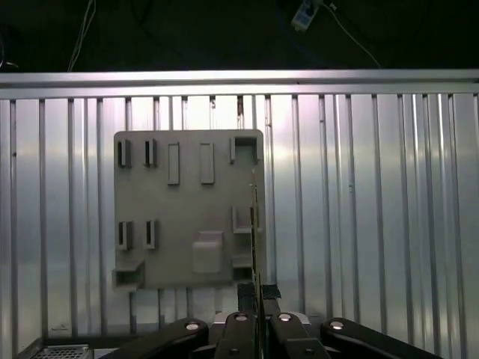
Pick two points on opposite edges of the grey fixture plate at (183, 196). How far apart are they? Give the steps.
Physical size: about 21.3 cm
Edges: (187, 131), (189, 285)
Apparent size = sqrt((189 - 187)^2 + (285 - 131)^2) = 154 px
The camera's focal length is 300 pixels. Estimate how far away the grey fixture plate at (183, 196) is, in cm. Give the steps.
Depth = focal length * physical size / apparent size = 300 * 21.3 / 154 = 41.5 cm
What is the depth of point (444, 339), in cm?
43.1
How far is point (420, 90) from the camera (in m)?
0.439
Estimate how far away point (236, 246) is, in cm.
41.0
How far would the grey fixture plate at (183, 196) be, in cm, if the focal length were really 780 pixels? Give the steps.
Depth = focal length * physical size / apparent size = 780 * 21.3 / 154 = 107.9 cm
